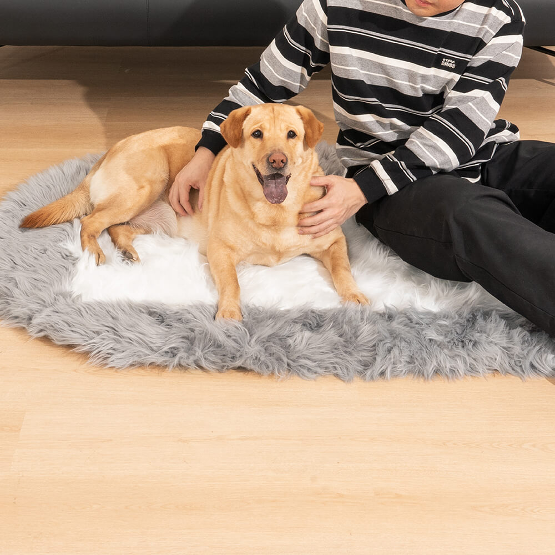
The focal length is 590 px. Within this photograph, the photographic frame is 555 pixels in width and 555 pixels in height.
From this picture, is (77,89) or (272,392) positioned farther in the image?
(77,89)

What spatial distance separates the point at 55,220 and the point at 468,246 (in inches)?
53.0

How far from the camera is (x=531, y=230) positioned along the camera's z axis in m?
1.49

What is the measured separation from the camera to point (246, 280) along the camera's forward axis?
6.09ft

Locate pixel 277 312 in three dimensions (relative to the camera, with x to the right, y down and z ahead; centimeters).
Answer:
(0, 10, 168)

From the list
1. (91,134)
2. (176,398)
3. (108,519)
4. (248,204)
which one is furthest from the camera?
(91,134)

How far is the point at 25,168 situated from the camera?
248 cm

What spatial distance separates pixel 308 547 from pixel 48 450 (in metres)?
0.61

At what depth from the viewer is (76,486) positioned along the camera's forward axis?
1.24 metres

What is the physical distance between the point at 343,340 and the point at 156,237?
82cm

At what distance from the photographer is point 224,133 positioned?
5.65 ft

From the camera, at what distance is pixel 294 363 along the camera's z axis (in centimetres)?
154

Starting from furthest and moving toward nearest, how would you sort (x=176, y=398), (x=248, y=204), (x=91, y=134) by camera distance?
1. (x=91, y=134)
2. (x=248, y=204)
3. (x=176, y=398)

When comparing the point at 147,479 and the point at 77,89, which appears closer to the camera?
the point at 147,479

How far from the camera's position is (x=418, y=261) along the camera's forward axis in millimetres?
1751

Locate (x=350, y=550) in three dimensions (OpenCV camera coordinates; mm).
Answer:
(139, 521, 1131)

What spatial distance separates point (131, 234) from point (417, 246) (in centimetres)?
97

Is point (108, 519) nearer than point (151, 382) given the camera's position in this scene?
Yes

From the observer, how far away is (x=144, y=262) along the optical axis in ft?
6.26

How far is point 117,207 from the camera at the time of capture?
2.02 m

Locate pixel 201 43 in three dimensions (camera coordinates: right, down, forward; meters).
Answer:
(-0.36, -1.12, 2.83)

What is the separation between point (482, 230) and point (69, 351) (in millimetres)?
1137

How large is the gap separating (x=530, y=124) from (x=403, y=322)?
1.85m
